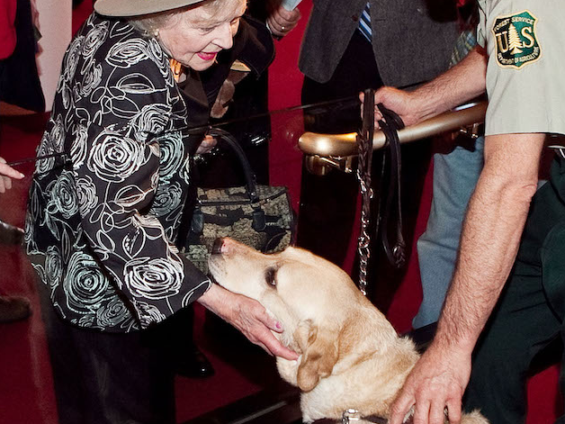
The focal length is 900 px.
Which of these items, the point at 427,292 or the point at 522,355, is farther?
the point at 427,292

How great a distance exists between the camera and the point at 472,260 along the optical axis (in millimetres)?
1886

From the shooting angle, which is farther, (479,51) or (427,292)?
(427,292)

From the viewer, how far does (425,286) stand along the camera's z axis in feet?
10.7

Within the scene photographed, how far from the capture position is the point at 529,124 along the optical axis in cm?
181

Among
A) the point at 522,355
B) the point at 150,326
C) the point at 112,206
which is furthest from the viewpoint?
the point at 522,355

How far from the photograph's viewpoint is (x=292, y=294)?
2.10 meters

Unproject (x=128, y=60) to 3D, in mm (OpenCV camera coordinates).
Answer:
(-316, -309, 1804)

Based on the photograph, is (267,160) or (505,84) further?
(267,160)

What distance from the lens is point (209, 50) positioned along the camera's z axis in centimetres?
201

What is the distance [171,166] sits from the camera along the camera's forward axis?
1970 millimetres

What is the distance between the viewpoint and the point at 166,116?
72.4 inches

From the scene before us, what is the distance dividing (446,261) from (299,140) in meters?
0.93

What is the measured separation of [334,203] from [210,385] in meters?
0.67

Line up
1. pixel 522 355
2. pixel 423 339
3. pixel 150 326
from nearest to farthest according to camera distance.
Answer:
1. pixel 150 326
2. pixel 522 355
3. pixel 423 339

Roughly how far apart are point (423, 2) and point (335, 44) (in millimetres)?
375

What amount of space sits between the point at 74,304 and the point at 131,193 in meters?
0.39

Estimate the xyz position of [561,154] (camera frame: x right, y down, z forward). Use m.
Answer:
(0.69, -0.14, 2.22)

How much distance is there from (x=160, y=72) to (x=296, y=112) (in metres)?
0.72

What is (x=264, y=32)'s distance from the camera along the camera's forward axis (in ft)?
11.1

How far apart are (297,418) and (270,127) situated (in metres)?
0.96

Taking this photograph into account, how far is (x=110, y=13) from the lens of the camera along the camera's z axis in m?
1.92

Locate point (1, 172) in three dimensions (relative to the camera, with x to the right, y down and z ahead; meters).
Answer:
(-0.57, -0.08, 1.81)
